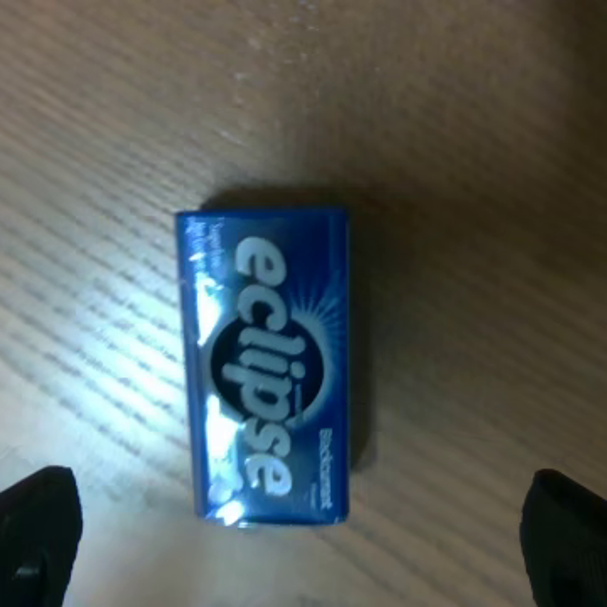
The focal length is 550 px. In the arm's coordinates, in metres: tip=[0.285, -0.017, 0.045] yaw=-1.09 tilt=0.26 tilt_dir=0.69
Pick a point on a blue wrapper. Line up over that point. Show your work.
Blue wrapper: at (263, 258)
Spot straight below the gripper: (299, 425)
Offset right in the picture ≈ -0.008 m
Offset up in the picture ≈ 0.038 m
Picture right, in the arm's axes = (cos(yaw), sin(yaw)) = (cos(-1.09), sin(-1.09)) = (0.462, -0.887)
Picture up, in the arm's axes = (-sin(yaw), cos(yaw)) = (0.887, 0.462)
Move = offset right × picture right + offset up × picture up = -0.008 × (0.462, -0.887) + 0.038 × (0.887, 0.462) = (0.030, 0.025) m
Goal = tip + move = (0.285, -0.017) + (0.030, 0.025) = (0.315, 0.008) m
Length of the move = √(0.030² + 0.025²) = 0.039 m
Lined up already (within 0.02 m)? 0.039 ≥ 0.02, so no
